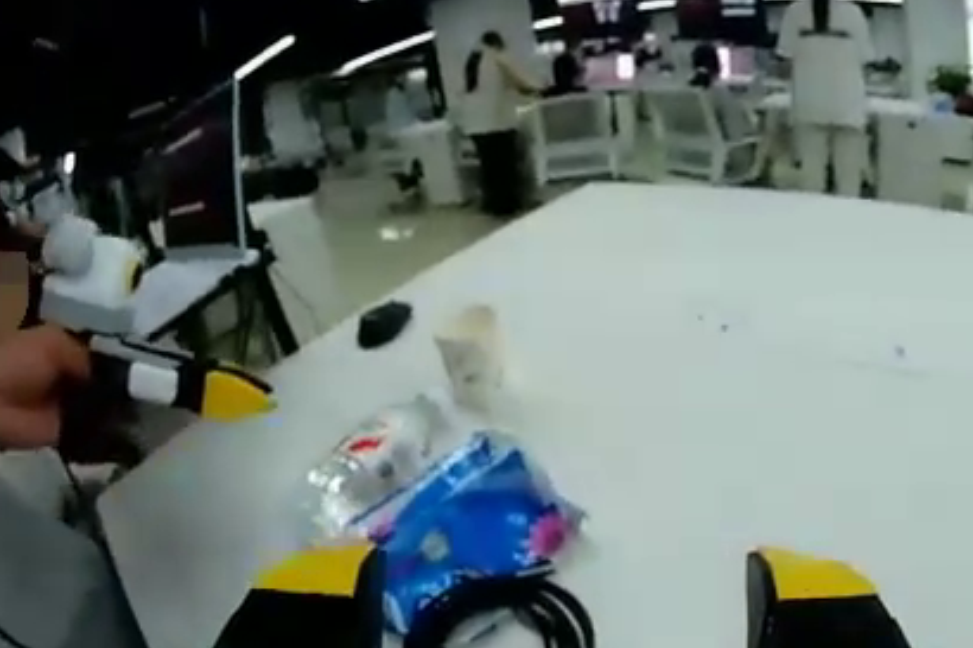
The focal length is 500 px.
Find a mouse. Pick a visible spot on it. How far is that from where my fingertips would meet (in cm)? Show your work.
Where the fingertips would meet: pixel (595, 522), depth ≈ 12.8 cm
Mouse: pixel (383, 319), depth ≈ 62.4 cm
Ahead = object depth - fingertip depth = 62.4 - 12.8 = 49.6 cm
Right of the fingertips ≈ -23.2 cm
Down from the fingertips ≈ -5.3 cm
Total distance = sqrt(ahead^2 + right^2 + down^2) = sqrt(49.6^2 + (-23.2)^2 + (-5.3)^2) = 55.0 cm
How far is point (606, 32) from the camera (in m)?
3.256
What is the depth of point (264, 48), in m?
4.301
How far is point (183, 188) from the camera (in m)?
0.623
